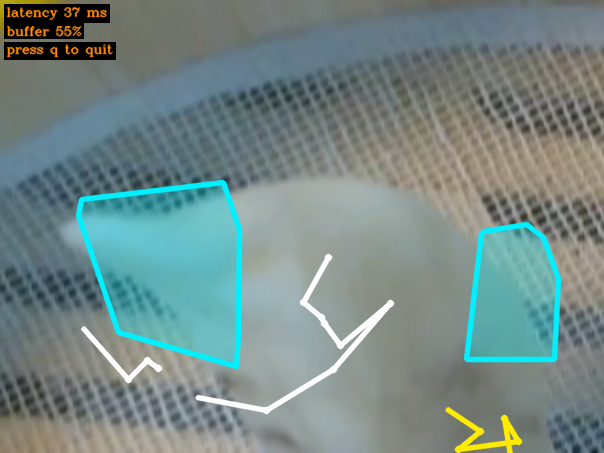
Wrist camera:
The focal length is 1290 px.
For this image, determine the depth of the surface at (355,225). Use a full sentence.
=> From where the picture was taken, the surface at (355,225) is about 10.9 cm away.
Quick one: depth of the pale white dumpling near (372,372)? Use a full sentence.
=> From the viewpoint of this photo, the pale white dumpling near (372,372) is 10.6 cm away.
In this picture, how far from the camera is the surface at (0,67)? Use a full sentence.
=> The depth of the surface at (0,67) is 13.9 cm.
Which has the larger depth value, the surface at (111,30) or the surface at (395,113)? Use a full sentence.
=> Between the surface at (111,30) and the surface at (395,113), the greater distance from the camera belongs to the surface at (395,113).
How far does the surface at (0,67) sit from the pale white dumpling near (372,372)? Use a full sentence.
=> The real-world distance between the pale white dumpling near (372,372) and the surface at (0,67) is approximately 5.7 cm.
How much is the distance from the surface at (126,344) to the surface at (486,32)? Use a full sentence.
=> The segment joining the surface at (126,344) and the surface at (486,32) has a length of 6.0 cm.
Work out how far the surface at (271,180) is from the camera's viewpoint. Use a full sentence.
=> The depth of the surface at (271,180) is 17.0 cm.
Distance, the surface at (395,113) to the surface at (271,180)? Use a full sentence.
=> The segment joining the surface at (395,113) and the surface at (271,180) has a length of 1.8 cm.
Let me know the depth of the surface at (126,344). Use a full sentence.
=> Along the camera's viewing axis, the surface at (126,344) is 16.6 cm out.
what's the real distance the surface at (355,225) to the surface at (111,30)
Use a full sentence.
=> The surface at (355,225) and the surface at (111,30) sit about 4.8 cm from each other.
